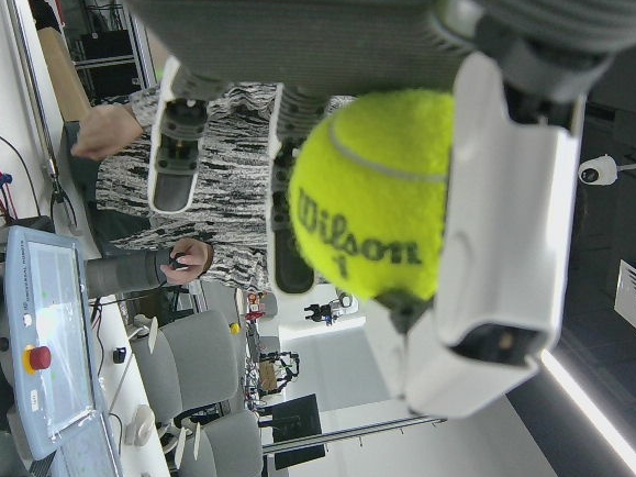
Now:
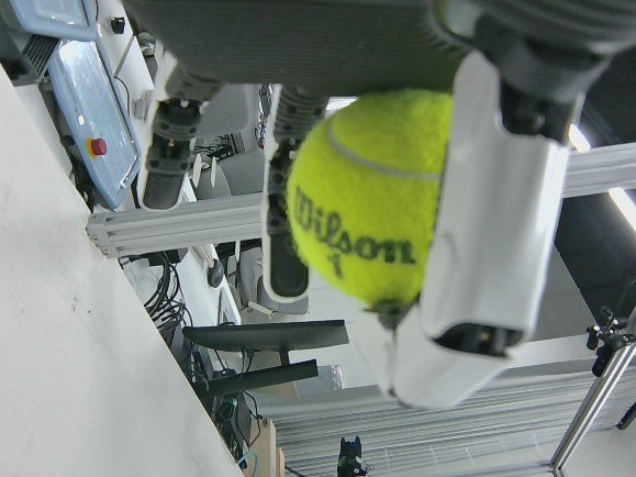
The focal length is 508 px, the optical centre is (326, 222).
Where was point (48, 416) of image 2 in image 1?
out of view
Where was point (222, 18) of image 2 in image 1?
on the gripper
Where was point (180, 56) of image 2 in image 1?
on the gripper
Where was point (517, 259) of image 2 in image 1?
moved
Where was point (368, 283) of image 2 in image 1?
moved
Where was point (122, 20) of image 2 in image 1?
[123, 351]
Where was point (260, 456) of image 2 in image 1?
out of view
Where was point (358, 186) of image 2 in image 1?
moved
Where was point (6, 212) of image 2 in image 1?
out of view
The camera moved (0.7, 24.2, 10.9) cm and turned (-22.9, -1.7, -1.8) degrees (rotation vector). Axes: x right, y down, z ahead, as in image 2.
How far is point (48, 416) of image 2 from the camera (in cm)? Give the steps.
Match in image 1: out of view, so can't triangulate
Depth ≈ 55.1 cm
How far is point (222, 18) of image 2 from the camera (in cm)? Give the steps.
Match in image 1: it moves with the camera, so can't triangulate
Depth ≈ 9.5 cm
